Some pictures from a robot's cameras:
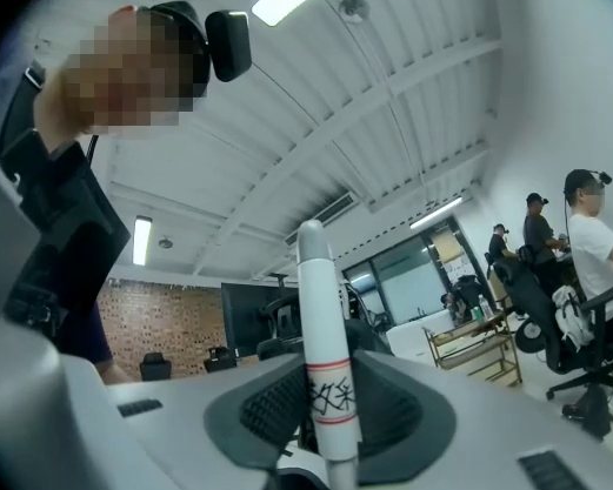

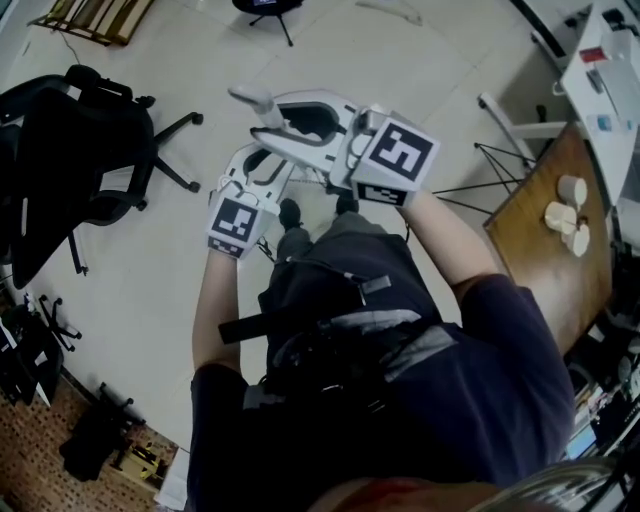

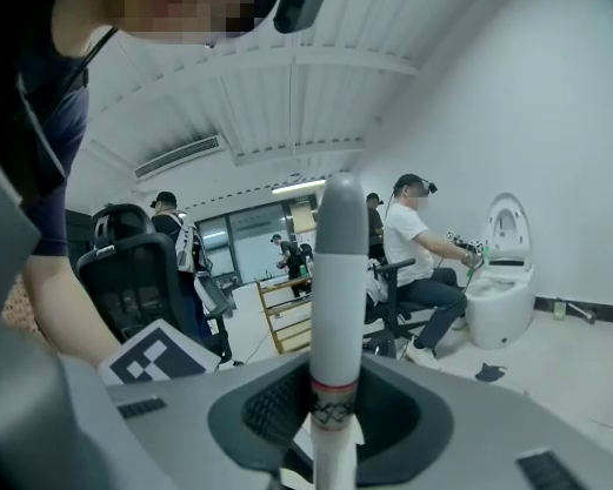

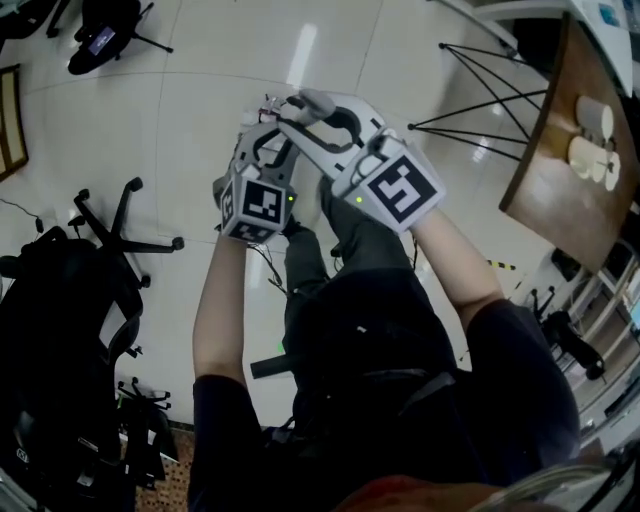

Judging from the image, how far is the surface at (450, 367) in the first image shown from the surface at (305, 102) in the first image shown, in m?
2.61 m
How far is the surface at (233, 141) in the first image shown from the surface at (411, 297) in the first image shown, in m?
4.58 m
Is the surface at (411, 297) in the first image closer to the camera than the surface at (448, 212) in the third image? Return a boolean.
false
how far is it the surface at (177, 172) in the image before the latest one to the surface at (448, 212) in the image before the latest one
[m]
3.87 m
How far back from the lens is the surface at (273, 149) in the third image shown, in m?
3.02 m
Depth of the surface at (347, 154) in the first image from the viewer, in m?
2.08 m
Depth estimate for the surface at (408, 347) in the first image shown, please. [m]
2.90 m
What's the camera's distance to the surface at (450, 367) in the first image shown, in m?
0.91 m
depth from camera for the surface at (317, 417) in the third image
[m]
0.08 m
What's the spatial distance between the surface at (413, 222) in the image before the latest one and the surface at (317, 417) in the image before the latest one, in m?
1.10 m
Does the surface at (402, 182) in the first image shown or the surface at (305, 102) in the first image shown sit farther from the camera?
the surface at (402, 182) in the first image shown
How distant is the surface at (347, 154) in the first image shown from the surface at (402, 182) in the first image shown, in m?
1.28 m
